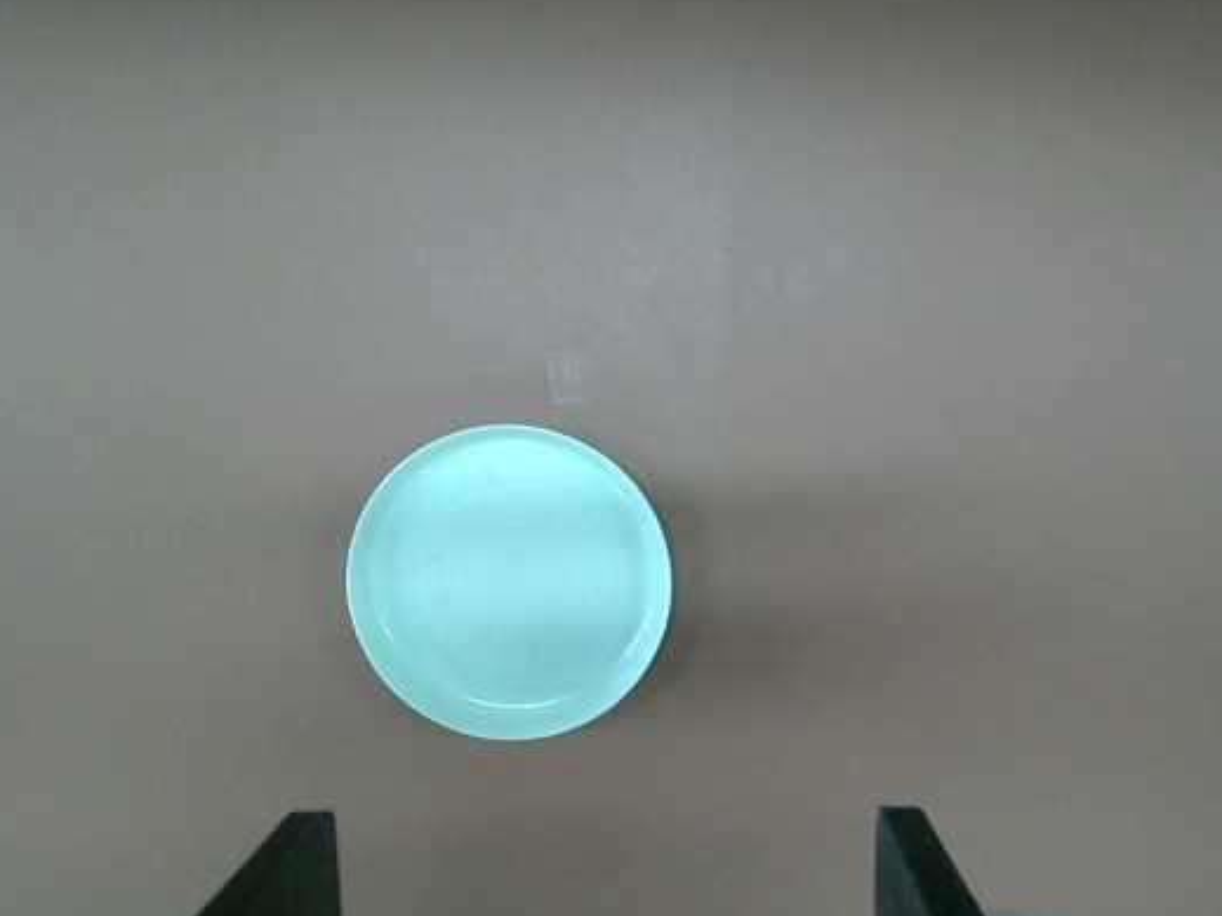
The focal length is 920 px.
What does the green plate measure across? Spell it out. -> Eighteen centimetres
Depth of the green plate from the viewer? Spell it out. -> Fifty-three centimetres
